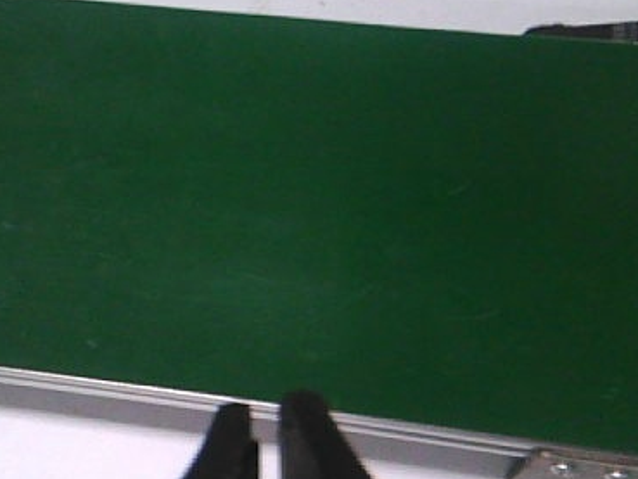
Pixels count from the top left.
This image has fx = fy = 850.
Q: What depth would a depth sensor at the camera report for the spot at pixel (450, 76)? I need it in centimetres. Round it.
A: 32cm
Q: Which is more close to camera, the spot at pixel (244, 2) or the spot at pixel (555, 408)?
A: the spot at pixel (555, 408)
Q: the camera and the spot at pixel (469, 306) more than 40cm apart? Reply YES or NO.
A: NO
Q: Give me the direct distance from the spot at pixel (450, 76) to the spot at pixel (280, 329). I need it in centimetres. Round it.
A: 11cm
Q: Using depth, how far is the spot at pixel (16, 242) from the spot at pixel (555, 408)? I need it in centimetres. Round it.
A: 19cm
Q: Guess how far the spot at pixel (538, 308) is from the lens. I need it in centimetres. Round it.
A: 28cm
